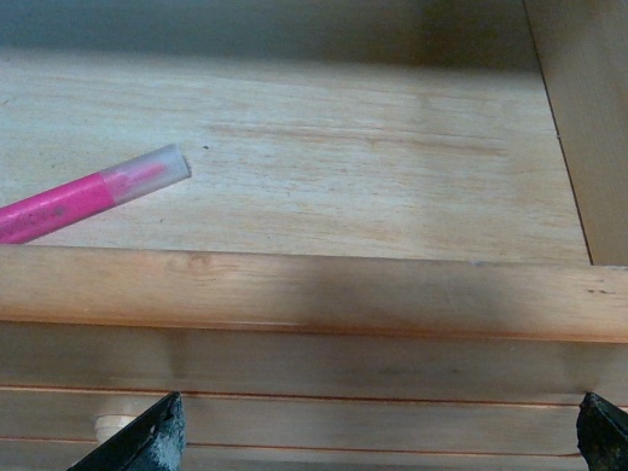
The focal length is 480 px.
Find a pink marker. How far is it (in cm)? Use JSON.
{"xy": [62, 209], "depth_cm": 20.3}
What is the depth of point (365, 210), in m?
0.215
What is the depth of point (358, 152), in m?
0.230
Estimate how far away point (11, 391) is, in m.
0.109
